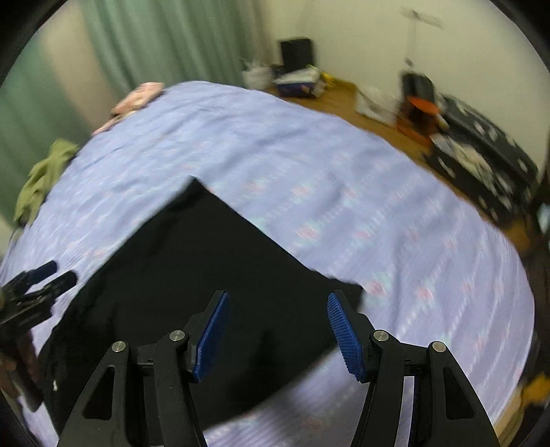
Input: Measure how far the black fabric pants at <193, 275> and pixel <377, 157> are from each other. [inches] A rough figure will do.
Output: 13 inches
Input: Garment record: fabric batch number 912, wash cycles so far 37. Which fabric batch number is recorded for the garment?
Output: The recorded fabric batch number is 912.
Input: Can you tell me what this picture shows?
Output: A gripper with blue-tipped fingers is held over a dark garment spread out on a bed with a pale patterned sheet, with assorted items on the floor beyond.
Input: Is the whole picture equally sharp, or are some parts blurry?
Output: The middle is fairly clear, but the edges and background look soft and blurry.
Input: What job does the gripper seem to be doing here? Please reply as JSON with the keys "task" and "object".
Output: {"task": "handling or folding clothing", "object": "dark garment"}
